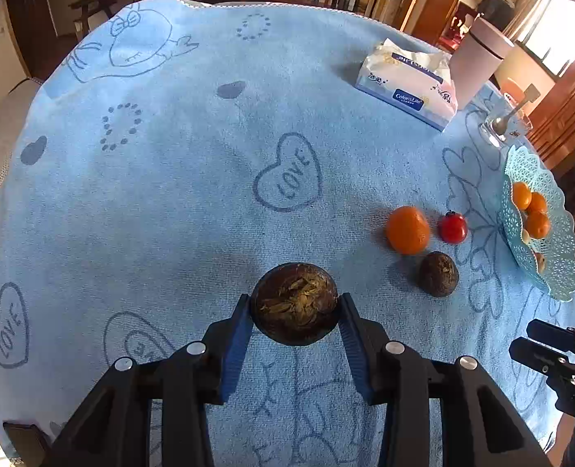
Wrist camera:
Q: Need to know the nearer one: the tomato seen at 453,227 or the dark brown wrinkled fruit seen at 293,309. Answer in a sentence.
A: That's the dark brown wrinkled fruit.
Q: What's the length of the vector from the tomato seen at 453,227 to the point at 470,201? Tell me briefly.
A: Just about 3 inches.
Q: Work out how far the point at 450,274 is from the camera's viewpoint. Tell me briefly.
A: Approximately 7 inches.
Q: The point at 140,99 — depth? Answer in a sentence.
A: The depth is 9 inches.
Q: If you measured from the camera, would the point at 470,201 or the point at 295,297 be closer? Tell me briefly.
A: Going with the point at 295,297.
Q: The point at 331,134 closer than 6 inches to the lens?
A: nope
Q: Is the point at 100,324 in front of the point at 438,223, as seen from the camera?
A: yep
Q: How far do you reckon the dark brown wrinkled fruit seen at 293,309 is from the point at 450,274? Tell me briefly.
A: About 6 inches, straight-line.
